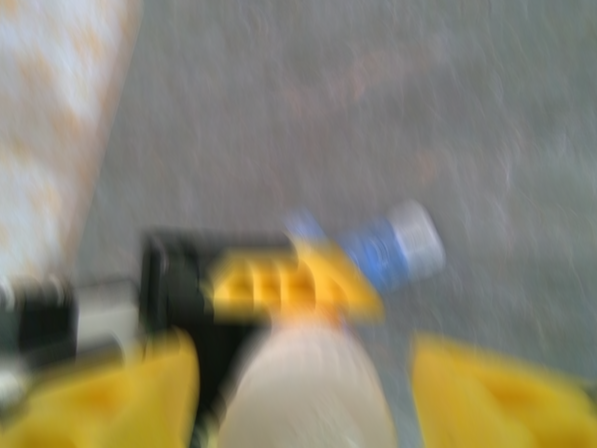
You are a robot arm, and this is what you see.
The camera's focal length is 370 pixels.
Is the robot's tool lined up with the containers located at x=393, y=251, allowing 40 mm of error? No
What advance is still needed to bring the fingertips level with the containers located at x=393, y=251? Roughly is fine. 186 mm
